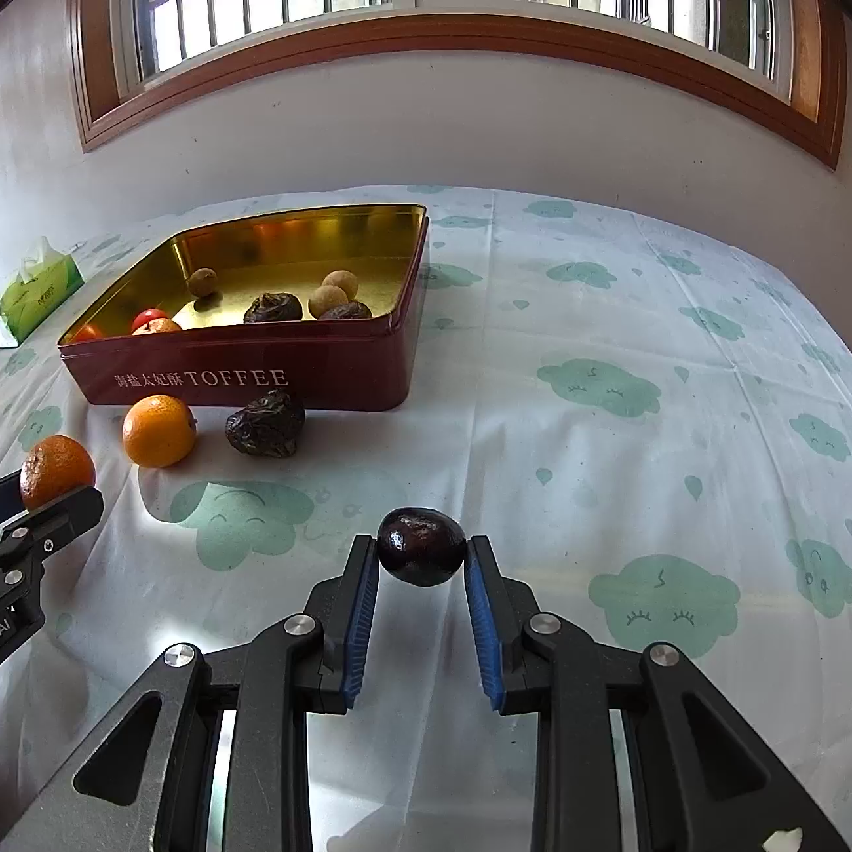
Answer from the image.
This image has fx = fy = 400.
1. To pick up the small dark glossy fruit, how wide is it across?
Maybe 2.6 cm.
